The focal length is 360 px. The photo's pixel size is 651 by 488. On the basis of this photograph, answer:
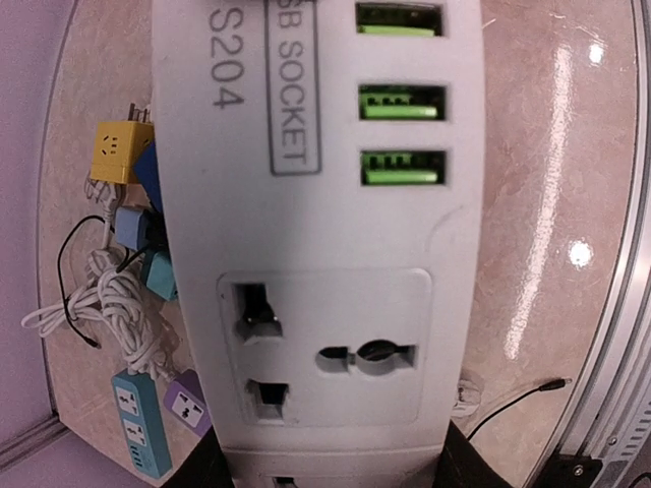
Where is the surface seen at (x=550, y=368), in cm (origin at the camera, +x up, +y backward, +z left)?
(-11.0, -26.5, -20.0)

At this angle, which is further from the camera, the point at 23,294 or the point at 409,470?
the point at 23,294

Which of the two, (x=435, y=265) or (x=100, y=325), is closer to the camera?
(x=435, y=265)

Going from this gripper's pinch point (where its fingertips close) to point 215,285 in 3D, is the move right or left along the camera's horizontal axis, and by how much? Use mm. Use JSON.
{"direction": "left", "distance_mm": 18}

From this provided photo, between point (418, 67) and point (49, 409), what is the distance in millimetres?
803

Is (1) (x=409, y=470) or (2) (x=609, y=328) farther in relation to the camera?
(2) (x=609, y=328)

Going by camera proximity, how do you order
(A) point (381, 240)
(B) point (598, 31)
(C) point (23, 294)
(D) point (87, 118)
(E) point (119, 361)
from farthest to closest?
(C) point (23, 294)
(E) point (119, 361)
(D) point (87, 118)
(B) point (598, 31)
(A) point (381, 240)

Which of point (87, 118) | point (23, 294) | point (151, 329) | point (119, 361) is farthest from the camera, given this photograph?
point (23, 294)

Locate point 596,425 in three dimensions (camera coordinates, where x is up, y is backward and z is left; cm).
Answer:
(-17.9, -25.3, -26.8)

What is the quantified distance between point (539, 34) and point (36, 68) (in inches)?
25.31

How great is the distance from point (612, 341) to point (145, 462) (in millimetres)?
555

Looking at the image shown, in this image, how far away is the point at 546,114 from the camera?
0.24 metres

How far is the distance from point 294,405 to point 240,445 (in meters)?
0.02

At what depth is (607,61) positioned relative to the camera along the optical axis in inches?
8.58

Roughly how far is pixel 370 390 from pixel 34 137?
60.8cm

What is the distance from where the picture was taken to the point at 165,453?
0.39 metres

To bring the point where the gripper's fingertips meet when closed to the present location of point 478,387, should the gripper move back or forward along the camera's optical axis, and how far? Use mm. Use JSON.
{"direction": "forward", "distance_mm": 190}

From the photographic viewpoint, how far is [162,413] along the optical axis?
1.282ft

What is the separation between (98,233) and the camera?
38.3 cm

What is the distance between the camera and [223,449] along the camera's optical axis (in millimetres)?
66

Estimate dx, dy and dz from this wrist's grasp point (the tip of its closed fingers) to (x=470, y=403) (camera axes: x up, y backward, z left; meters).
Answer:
(-0.092, -0.191, -0.129)

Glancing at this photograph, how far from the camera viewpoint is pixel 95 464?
18.30 inches

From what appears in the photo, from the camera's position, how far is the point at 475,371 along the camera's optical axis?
284mm

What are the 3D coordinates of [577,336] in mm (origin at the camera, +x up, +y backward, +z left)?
(-80, -255, -220)

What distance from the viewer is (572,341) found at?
257 mm

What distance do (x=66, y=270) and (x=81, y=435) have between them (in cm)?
31.1

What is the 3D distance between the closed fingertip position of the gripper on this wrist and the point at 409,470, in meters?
0.03
